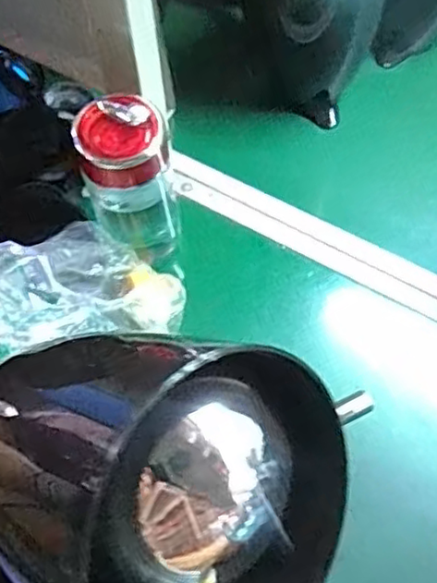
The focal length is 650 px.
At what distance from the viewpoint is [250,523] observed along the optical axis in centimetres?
26.8

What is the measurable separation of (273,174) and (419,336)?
0.238 m

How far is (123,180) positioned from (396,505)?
0.333 metres

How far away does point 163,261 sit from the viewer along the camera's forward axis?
2.061 ft

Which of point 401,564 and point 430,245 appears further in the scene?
point 430,245

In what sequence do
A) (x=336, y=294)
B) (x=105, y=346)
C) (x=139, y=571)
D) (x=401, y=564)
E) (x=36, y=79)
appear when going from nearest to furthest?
1. (x=139, y=571)
2. (x=105, y=346)
3. (x=401, y=564)
4. (x=336, y=294)
5. (x=36, y=79)

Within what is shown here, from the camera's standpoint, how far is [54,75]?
2.207 feet

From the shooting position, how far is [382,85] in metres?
0.719

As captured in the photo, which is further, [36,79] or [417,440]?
[36,79]

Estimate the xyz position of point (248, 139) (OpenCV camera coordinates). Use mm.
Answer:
(33, -163, 705)

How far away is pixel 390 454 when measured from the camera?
0.535 m

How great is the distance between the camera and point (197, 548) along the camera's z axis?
0.262 m

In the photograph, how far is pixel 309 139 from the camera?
71.1cm

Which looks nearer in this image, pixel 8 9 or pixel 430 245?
pixel 430 245

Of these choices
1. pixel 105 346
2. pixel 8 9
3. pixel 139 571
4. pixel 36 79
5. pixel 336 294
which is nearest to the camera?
pixel 139 571

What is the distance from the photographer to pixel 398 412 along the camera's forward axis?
0.557m

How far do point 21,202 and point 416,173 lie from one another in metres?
0.411

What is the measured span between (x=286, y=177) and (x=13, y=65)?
11.87 inches

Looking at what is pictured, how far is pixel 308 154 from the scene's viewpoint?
0.707m

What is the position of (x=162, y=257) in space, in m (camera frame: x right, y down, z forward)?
(-0.053, -0.032, 0.624)

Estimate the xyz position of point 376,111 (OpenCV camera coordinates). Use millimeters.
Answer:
(175, -199, 716)

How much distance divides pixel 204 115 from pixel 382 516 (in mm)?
436

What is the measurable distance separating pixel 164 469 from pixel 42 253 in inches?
10.79
